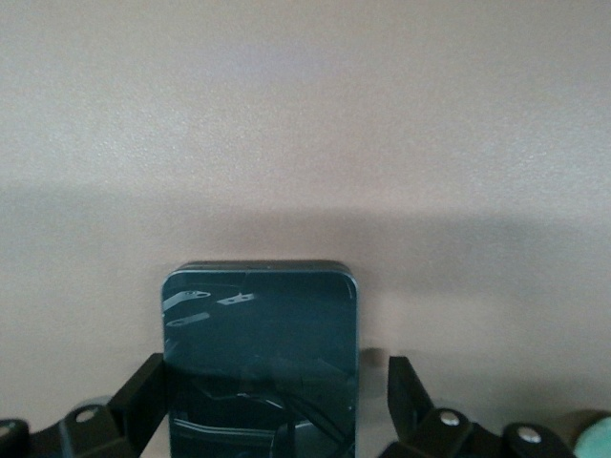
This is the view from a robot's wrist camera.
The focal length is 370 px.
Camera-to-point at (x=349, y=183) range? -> 0.146 metres.
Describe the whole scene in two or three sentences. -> A dark, glossy object with rounded corners, which looks like a phone, sits at the bottom of the view between two black gripper fingers. Behind it is a plain, pale surface with soft shadows across it. Part of a rounded green object shows in the bottom right corner.
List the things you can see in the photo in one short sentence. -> I can see a dark glossy phone-like object, two gripper fingers with screws, a plain pale surface and part of a rounded green item.
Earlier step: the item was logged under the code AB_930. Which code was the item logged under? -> AB_930
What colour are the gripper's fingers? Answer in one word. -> Black
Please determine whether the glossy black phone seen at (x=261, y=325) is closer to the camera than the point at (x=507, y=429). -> No.
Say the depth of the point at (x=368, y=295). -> 0.150 metres.
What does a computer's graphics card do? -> It produces the images that are shown on the screen.
